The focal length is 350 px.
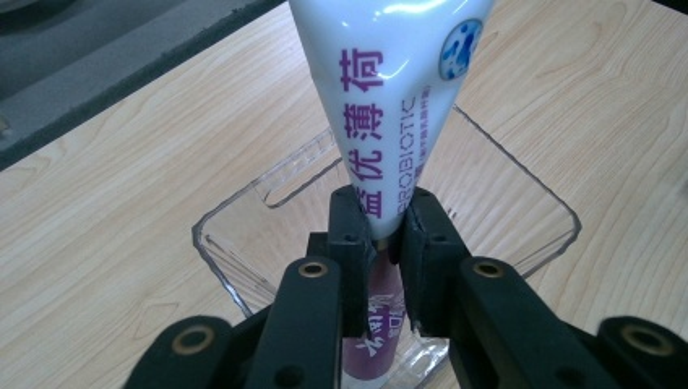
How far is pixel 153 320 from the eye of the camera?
0.712ft

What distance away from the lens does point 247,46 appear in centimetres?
33.2

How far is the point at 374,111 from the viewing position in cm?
6.4

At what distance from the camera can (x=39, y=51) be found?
1243 millimetres

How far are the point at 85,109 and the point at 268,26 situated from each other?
3.527 feet

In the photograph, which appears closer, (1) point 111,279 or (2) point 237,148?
(1) point 111,279

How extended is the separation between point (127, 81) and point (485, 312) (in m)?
1.381

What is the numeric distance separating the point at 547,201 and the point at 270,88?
243 mm

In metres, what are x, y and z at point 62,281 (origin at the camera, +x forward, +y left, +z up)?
(0.231, 0.186, -0.058)

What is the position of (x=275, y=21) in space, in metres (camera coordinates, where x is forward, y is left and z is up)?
(0.348, 0.067, 0.171)

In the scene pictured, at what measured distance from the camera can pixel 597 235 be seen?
23.1 centimetres

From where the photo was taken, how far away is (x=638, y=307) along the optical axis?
209 millimetres

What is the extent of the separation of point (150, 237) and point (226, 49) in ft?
0.626

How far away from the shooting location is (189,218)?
0.820ft

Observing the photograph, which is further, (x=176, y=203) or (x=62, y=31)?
(x=62, y=31)

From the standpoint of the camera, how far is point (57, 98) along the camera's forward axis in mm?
1131

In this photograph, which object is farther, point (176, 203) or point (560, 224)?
point (176, 203)
